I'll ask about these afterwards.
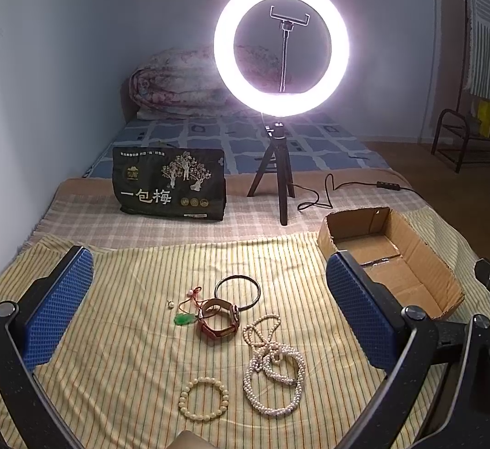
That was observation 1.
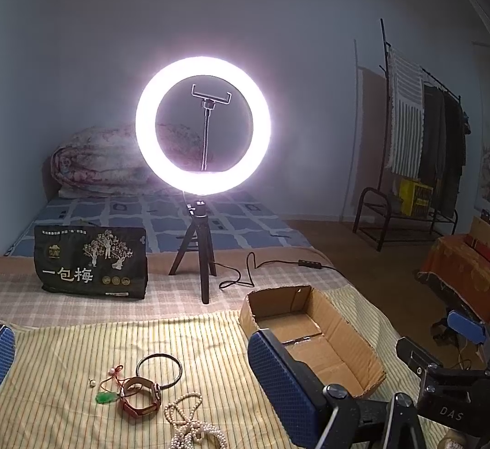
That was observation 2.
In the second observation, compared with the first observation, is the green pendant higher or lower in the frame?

lower

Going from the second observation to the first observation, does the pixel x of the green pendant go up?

yes

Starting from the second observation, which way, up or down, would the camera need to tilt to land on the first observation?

down

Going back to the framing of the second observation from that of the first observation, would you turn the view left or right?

right

